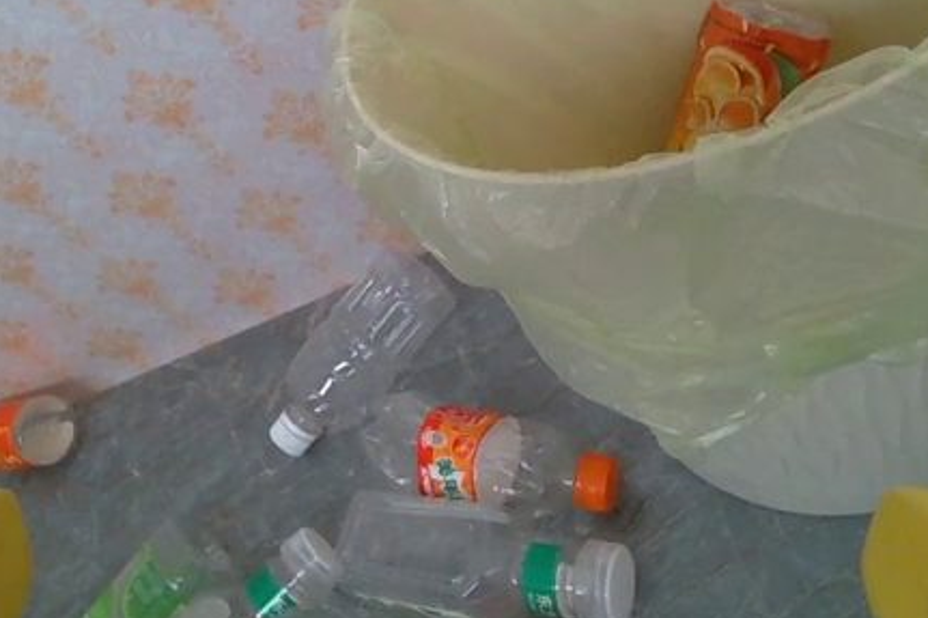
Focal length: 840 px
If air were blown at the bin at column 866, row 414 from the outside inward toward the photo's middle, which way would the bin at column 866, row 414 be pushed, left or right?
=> left
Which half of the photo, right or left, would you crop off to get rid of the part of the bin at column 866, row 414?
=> right
